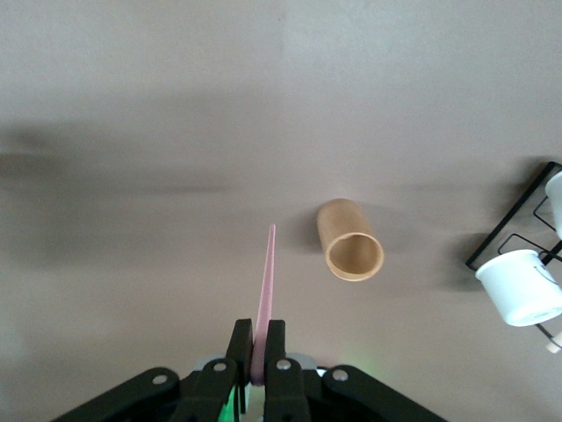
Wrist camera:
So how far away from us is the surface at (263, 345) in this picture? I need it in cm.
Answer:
Approximately 14.9 cm
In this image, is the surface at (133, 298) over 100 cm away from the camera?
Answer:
No
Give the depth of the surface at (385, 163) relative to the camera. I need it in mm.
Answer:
Approximately 555 mm
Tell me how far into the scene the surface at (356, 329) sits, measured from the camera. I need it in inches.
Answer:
Approximately 27.6 in
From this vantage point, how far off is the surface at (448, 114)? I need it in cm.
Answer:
Approximately 52.3 cm
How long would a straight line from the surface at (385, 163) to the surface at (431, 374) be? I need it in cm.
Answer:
Approximately 51.5 cm
